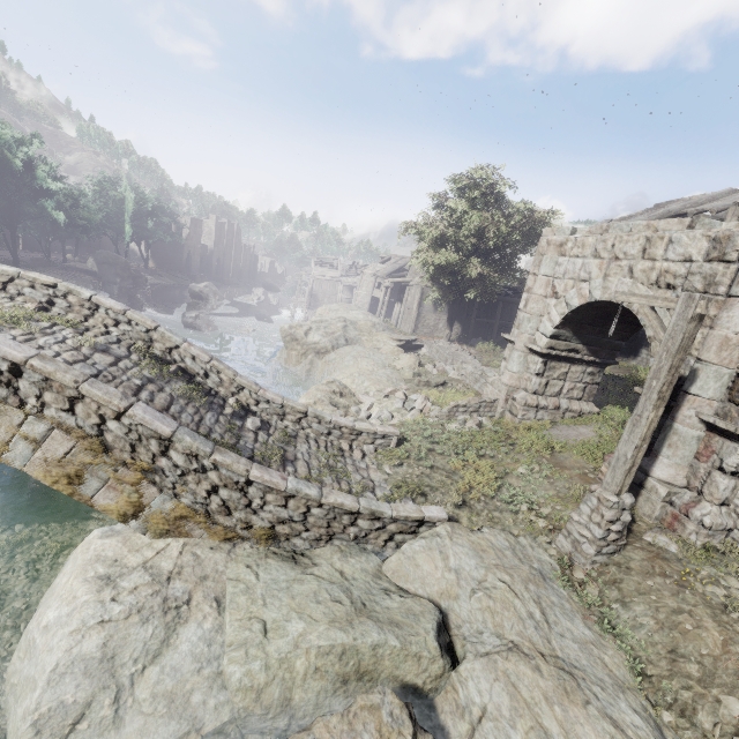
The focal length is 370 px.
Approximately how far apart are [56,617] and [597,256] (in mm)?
13444

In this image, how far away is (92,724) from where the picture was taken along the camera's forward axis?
4.60 meters

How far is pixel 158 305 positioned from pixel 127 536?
3953 centimetres

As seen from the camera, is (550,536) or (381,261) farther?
(381,261)

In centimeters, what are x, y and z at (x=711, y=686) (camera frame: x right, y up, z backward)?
(449, -416, -485)

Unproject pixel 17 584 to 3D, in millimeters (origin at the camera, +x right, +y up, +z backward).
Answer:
(-6207, -3802, -6523)

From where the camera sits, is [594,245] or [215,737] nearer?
[215,737]

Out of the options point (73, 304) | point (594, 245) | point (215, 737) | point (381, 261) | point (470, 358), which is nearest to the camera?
point (215, 737)

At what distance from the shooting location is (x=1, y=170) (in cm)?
2819

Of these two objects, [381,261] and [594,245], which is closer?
[594,245]

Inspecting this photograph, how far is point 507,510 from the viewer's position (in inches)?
328

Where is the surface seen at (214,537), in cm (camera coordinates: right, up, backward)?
(-281, -304, -669)

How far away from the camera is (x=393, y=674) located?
4.92m

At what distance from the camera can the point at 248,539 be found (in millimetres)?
6840

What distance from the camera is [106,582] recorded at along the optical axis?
18.0 feet

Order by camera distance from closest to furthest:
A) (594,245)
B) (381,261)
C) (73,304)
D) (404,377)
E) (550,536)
(550,536)
(73,304)
(594,245)
(404,377)
(381,261)

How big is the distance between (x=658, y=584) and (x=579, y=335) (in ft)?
24.0

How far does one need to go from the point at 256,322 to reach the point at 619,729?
44082 mm

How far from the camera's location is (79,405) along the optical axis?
5.64 metres

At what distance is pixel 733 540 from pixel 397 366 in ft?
45.8

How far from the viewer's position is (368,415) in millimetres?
13906

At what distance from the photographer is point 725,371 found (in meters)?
6.82

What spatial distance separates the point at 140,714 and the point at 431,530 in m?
5.03
